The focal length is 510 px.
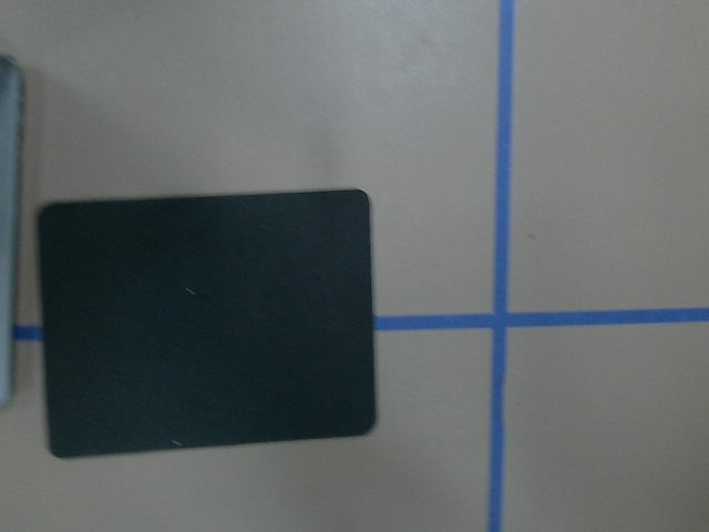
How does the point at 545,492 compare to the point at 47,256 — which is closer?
the point at 47,256

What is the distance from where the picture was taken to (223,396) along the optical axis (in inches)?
13.18

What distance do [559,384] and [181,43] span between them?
33.9 cm

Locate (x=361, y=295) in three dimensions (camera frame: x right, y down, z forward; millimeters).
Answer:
(5, 21, 341)

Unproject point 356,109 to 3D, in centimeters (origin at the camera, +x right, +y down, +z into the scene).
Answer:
(0.1, -10.2, 33.7)

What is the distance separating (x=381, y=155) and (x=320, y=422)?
0.599ft

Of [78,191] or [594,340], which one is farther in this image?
[594,340]

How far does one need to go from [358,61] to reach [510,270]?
0.568 feet

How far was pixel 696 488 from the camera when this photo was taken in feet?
1.196

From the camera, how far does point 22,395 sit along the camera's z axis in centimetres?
32.2

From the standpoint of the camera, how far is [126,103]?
32.4 cm

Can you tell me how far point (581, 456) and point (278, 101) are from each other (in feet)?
1.043

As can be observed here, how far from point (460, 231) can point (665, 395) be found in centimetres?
18.8

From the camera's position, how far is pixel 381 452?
0.345 m

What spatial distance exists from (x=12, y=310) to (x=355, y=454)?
0.237m

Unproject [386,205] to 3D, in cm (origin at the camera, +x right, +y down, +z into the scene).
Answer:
(2.1, -3.9, 34.1)

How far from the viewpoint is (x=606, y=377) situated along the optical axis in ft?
1.167

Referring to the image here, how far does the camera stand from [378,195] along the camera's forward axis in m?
0.340

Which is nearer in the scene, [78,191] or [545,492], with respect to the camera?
[78,191]

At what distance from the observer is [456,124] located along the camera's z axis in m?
0.344

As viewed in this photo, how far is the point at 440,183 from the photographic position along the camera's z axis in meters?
0.344
